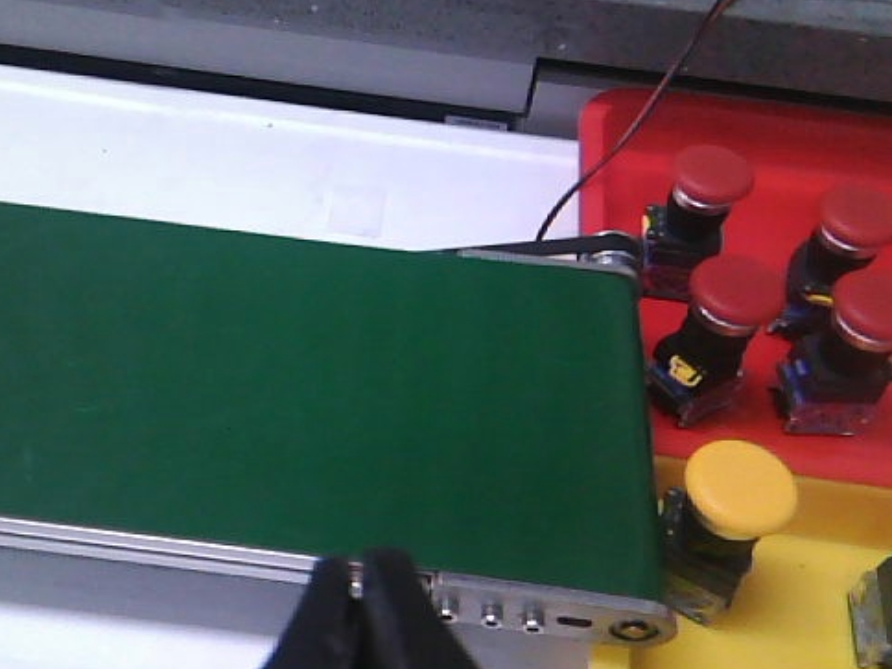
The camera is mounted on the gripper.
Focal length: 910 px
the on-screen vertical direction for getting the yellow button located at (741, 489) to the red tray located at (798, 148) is up
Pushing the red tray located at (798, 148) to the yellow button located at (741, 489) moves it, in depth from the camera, closer
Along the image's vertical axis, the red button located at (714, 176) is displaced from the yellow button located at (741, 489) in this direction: up.
